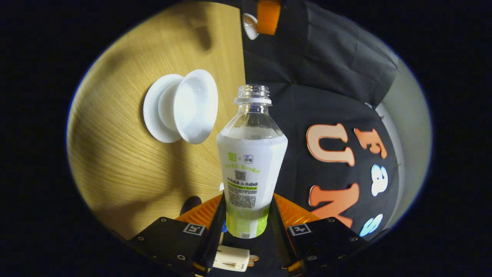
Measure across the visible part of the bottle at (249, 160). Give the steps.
Physical size ≈ 4.6 cm
Opposite edges: (221, 164), (283, 157)
Size in pixels = √((283 - 221)² + (164 - 157)²) = 62 px
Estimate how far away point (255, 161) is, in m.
0.08
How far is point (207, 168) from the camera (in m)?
0.27
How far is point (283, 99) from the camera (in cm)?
67.8
